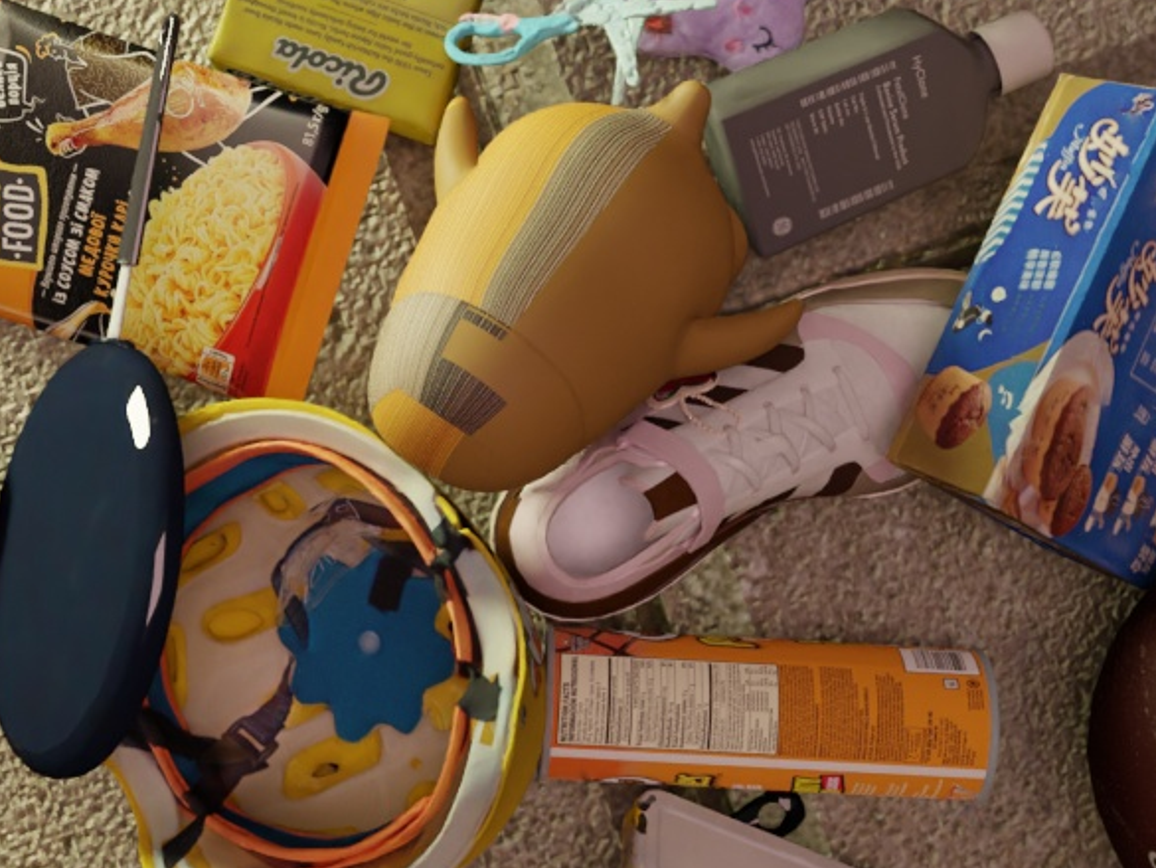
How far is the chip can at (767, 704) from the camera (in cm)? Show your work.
Edges: (546, 704), (997, 725)
Actual span parallel to the image plane ≈ 22.1 cm
Span in pixels = √((997 - 546)² + (725 - 704)²) = 451 px
Focal length ≈ 1810 px
Distance from the camera = focal length × actual span / span in pixels = 1810 × 22.1 / 451 = 88.7 cm
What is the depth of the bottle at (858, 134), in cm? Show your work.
Edges: (716, 178), (1050, 34)
Actual span parallel to the image plane ≈ 18.1 cm
Span in pixels = √((1050 - 716)² + (178 - 34)²) = 364 px
Distance from the camera = focal length × actual span / span in pixels = 1810 × 18.1 / 364 = 90.0 cm
